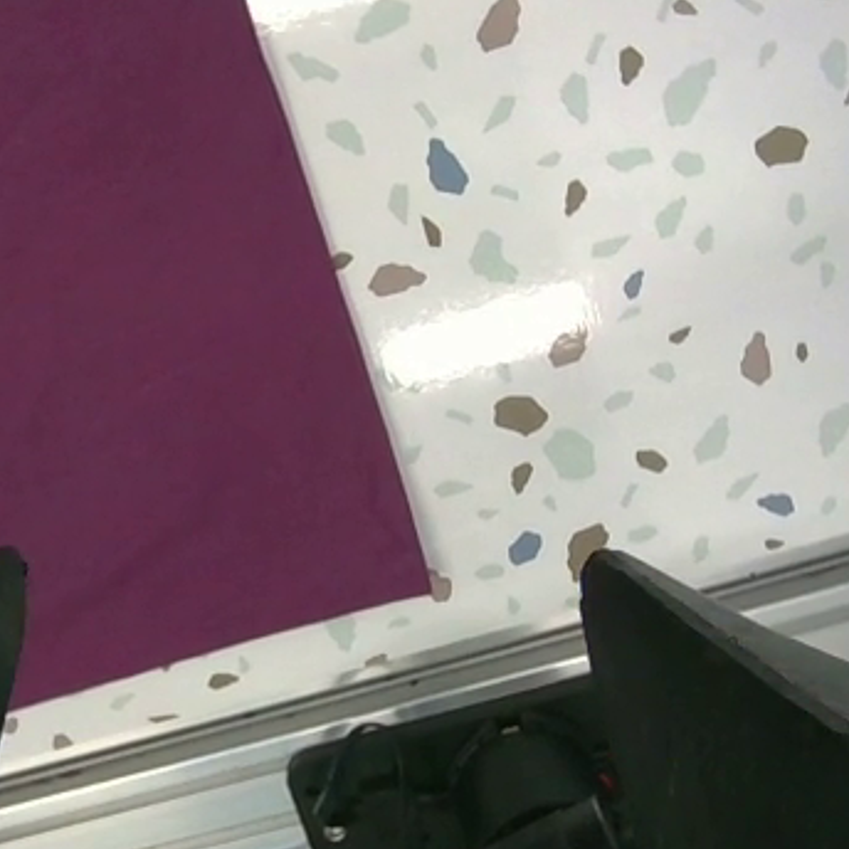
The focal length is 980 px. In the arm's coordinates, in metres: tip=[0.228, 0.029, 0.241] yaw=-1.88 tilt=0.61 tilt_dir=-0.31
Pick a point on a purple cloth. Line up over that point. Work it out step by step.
Purple cloth: pixel (119, 294)
Spot straight below the gripper: (309, 344)
Error right in the image ≈ -0.071 m
Error up in the image ≈ 0.019 m
Image right, in the arm's axes = (cos(yaw), sin(yaw)) = (cos(-1.88), sin(-1.88)) = (-0.304, -0.953)
Image up, in the arm's axes = (-sin(yaw), cos(yaw)) = (0.953, -0.304)
Move = error right · image right + error up · image up = -0.071 · (-0.304, -0.953) + 0.019 · (0.953, -0.304) = (0.040, 0.062) m
Goal = tip + move = (0.228, 0.029) + (0.040, 0.062) = (0.268, 0.091) m
Distance to move = √(0.040² + 0.062²) = 0.074 m
Lined up before moving (within 0.02 m)? 0.074 ≥ 0.02, so no
